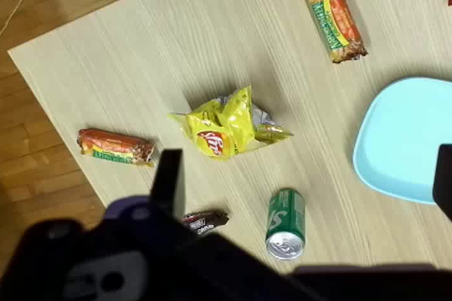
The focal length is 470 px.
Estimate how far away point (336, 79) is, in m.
0.650
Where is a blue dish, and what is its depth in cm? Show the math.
Location: (426, 113)
Edges: (414, 201), (449, 82)
Size in pixels = sqrt((449 - 414)^2 + (201 - 82)^2) = 124 px
Real size ≈ 18.3 cm
Depth = focal length * real size / size in pixels = 470 * 18.3 / 124 = 69.4 cm
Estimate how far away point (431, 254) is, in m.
0.753
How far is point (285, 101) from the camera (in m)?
0.679
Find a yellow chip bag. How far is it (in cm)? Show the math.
Location: (227, 126)
Edges: (220, 97), (240, 152)
Size in pixels = sqrt((240 - 220)^2 + (152 - 97)^2) = 59 px
Real size ≈ 8.3 cm
Depth = focal length * real size / size in pixels = 470 * 8.3 / 59 = 66.1 cm
